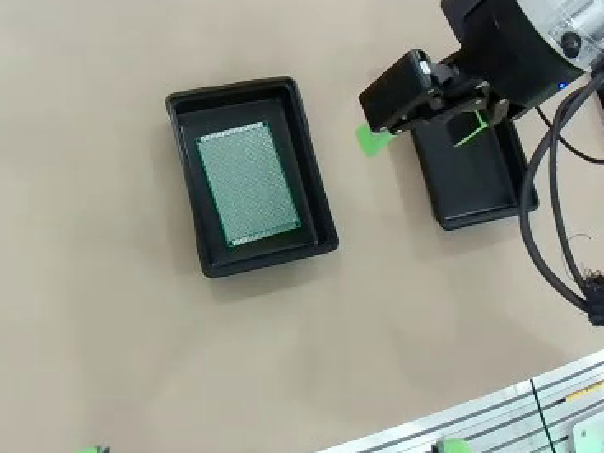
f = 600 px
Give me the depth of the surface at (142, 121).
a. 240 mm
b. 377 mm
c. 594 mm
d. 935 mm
c
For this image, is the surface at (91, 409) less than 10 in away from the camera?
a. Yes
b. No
b
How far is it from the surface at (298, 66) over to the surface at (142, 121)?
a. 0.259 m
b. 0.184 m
b
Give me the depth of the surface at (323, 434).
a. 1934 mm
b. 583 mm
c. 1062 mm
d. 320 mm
b
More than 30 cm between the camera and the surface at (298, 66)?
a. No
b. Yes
b
